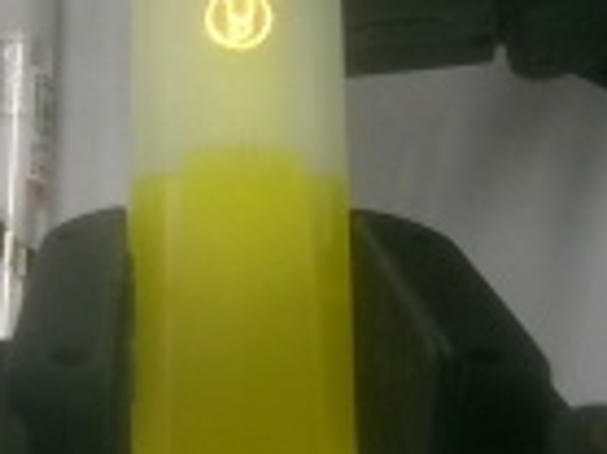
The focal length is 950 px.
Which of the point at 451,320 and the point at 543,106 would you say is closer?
the point at 451,320

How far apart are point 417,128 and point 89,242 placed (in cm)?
10.7

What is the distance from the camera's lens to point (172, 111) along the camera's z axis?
0.087 meters

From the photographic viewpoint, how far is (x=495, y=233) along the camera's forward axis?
0.186 m

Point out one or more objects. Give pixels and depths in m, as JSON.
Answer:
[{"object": "pen", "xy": [19, 80], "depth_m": 0.156}, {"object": "yellow highlighter", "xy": [242, 364], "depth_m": 0.082}]

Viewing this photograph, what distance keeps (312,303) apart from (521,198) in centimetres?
11.3

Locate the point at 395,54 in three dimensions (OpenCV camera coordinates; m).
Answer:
(0.012, -0.024, 0.134)

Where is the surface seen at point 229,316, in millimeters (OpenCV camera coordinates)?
(-7, 8, 83)

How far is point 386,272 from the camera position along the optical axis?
0.086 metres

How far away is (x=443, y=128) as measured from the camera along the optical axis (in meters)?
0.188

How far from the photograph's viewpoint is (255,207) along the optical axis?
0.086 m

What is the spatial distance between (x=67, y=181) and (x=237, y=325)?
0.089m

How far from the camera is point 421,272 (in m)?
0.086

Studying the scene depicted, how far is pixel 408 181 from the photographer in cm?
18.3

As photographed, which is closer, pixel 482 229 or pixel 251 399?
pixel 251 399

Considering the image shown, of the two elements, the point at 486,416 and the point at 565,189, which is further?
the point at 565,189

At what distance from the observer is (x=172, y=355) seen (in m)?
0.081
